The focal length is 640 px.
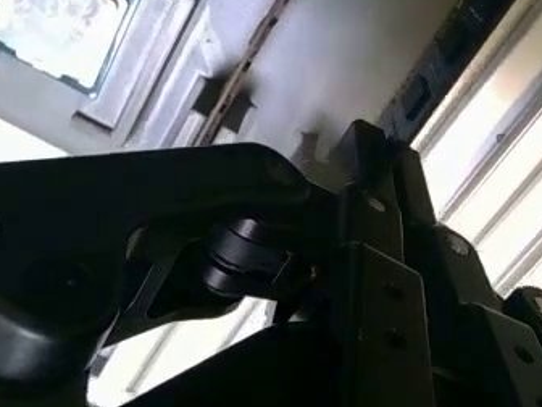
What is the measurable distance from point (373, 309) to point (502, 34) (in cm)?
14.0

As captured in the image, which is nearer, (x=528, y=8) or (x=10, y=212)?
(x=10, y=212)

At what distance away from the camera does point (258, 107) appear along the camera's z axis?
7.99 inches

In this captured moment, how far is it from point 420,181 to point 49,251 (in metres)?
0.082

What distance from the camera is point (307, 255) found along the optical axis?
11.1 centimetres

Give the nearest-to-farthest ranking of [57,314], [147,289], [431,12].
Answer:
[57,314] < [147,289] < [431,12]

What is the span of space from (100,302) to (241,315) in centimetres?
18.9

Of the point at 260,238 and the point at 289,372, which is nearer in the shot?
the point at 289,372

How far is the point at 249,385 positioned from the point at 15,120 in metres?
0.168

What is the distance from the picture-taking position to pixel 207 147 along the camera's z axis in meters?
0.109

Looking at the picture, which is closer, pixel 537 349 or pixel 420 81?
pixel 537 349

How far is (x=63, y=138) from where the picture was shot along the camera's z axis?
0.217 m

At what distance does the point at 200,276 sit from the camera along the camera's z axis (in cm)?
11.0

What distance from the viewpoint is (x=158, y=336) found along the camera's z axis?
0.889 feet

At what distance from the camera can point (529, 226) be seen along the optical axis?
0.737 ft

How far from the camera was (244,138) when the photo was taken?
0.693 feet

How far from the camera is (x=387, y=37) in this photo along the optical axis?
7.36 inches

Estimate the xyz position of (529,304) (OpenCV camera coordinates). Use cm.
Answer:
(4.5, 1.8, 10.6)

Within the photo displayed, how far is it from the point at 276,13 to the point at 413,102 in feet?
0.196

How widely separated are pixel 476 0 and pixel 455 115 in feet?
0.234

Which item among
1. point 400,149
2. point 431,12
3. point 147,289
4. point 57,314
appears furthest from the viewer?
point 431,12

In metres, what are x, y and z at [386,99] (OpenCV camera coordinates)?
(0.036, -0.033, 0.197)

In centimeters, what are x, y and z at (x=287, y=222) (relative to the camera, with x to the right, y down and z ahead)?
(0.3, 0.3, 10.9)
